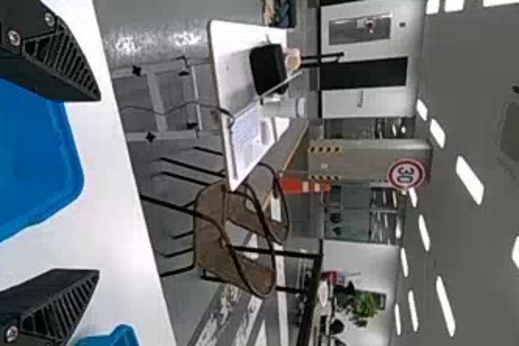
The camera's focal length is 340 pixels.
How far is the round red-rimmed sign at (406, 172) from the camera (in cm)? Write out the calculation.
Physical span ≈ 43.2 cm
Endpoints: (406, 159), (406, 189)
Span in the image = 189 - 159 = 30 px
Distance from the camera = focal length * physical span / span in the image = 340 * 43.2 / 30 = 489.6 cm
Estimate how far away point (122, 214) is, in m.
0.59
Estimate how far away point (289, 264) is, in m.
6.48
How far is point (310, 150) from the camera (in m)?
8.25
